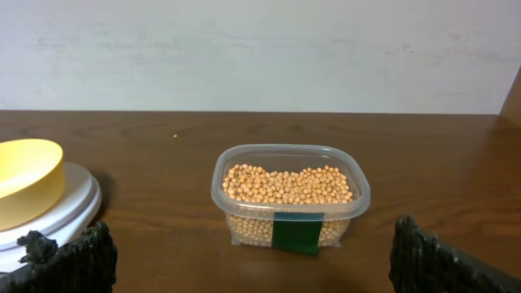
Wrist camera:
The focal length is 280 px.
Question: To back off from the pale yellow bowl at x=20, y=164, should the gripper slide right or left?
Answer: Right

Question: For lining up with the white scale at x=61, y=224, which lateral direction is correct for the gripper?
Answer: Left

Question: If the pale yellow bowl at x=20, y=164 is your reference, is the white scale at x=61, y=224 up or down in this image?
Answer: Down

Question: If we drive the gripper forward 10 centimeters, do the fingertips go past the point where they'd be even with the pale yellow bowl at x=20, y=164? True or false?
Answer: False

